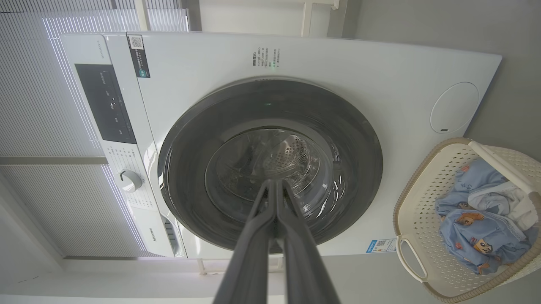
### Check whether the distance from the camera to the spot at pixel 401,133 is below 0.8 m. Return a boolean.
true

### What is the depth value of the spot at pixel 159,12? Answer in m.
I'd say 0.913 m.

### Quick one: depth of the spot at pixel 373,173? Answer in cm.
About 42.7 cm.

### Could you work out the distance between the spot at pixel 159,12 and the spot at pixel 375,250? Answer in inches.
~50.5 in

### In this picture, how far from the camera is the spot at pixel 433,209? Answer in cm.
Roughly 49.3 cm from the viewpoint.

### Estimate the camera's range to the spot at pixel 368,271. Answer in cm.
I'd say 87.3 cm.

